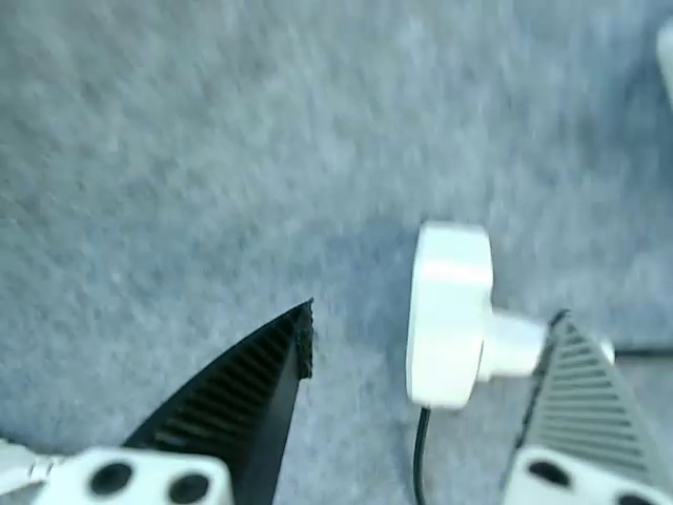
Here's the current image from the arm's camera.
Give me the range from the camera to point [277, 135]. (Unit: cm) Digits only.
13.7

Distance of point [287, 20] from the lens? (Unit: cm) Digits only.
12.3

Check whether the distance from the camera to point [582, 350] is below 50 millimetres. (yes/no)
no

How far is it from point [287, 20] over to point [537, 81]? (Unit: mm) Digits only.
67

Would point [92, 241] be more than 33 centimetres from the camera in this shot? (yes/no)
no

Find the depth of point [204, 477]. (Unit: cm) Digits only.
7.4

